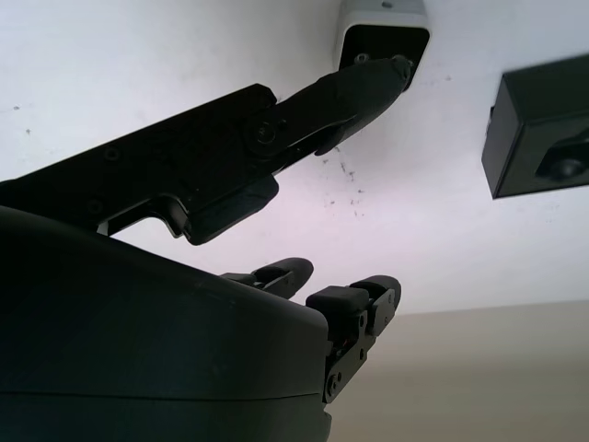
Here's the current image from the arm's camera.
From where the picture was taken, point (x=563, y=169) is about 20.8 cm away.
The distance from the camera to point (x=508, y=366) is 75.0 cm.
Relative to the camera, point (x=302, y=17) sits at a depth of 17.5 cm.
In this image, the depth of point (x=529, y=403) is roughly 71.3 cm.
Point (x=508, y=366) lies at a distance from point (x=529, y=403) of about 7.4 cm.
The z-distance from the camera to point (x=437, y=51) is 18.9 cm.
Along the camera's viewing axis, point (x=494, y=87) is 20.6 cm out.
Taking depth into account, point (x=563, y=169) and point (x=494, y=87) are 6.3 cm apart.
